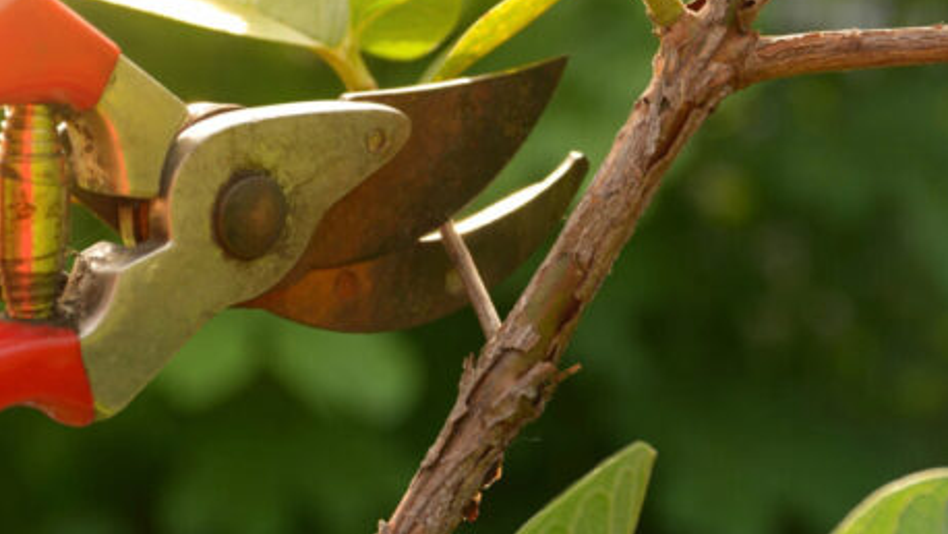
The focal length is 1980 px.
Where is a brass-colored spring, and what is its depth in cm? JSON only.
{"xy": [30, 212], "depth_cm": 30.3}
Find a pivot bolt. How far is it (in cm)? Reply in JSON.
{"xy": [249, 216], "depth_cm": 31.4}
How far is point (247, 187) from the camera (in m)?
0.314
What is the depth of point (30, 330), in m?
0.307
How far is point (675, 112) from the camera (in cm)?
29.9
